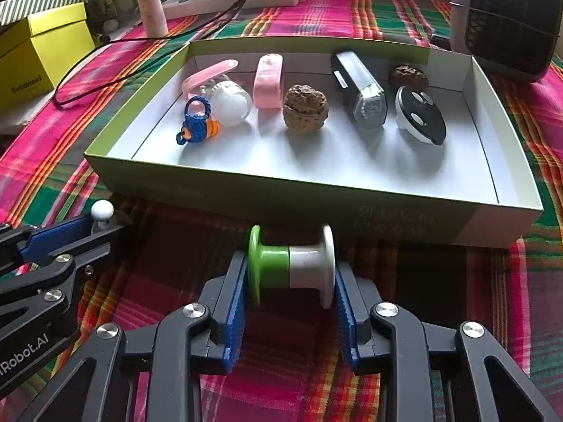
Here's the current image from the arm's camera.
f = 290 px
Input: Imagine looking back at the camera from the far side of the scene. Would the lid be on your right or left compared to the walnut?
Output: left
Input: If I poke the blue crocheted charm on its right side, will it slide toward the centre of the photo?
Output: no
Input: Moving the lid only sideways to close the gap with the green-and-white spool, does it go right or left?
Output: left
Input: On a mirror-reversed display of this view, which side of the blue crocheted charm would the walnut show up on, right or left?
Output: left
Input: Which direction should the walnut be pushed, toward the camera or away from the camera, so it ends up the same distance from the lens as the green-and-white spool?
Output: toward the camera
